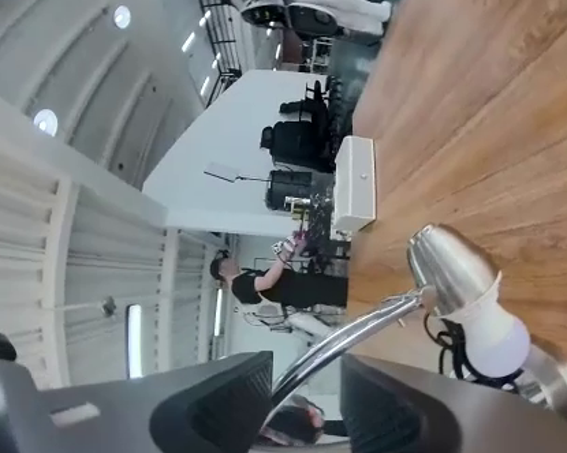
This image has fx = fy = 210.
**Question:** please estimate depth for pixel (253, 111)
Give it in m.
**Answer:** 3.978 m

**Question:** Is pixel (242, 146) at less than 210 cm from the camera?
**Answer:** Nope

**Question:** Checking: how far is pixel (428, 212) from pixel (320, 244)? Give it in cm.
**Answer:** 100.4 cm

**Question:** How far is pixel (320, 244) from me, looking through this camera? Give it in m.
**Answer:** 1.293 m

